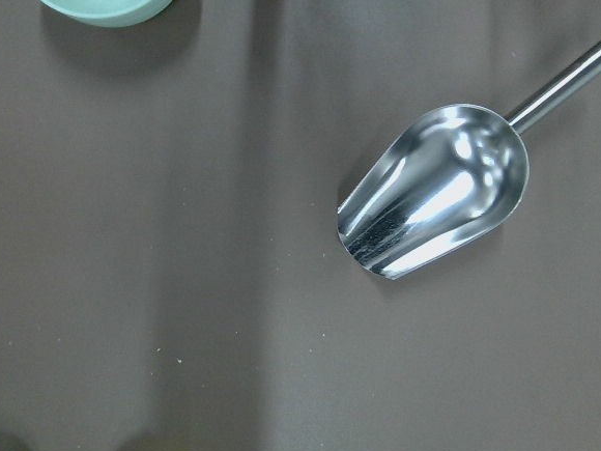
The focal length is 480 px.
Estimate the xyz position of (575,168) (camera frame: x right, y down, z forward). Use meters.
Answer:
(0.218, -0.045, 0.379)

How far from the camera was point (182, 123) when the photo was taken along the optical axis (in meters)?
0.391

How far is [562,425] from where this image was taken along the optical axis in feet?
1.220

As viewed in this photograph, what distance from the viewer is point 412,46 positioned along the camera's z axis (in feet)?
1.272

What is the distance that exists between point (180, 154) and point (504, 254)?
0.888 feet

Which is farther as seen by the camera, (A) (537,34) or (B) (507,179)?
(A) (537,34)

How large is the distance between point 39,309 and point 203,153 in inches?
7.20

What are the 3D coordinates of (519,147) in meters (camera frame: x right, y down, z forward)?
(0.155, -0.055, 0.339)

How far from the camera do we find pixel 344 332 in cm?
38.0

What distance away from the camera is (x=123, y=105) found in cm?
39.3

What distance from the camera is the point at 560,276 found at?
37.6 centimetres

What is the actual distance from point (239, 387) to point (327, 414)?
0.238 ft

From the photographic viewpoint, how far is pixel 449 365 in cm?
37.6

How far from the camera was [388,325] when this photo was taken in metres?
0.379

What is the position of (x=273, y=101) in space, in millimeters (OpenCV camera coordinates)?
(-22, -101, 390)

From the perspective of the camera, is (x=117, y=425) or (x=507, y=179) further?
(x=117, y=425)

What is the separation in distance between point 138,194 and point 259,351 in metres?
0.161

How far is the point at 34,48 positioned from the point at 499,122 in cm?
37.5

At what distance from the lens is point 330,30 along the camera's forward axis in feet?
1.281

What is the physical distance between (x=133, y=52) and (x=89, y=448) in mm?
323
